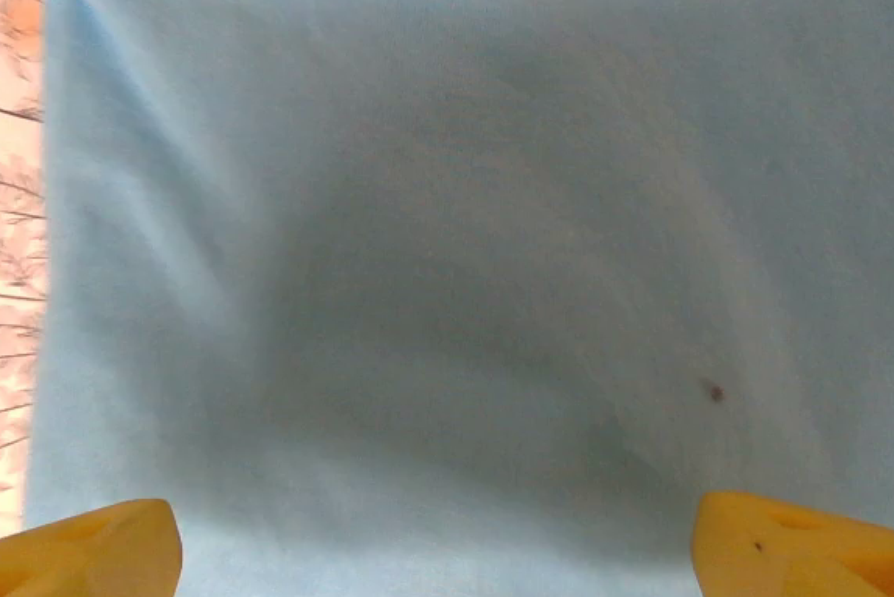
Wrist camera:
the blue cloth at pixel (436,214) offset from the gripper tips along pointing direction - 2.4 in.
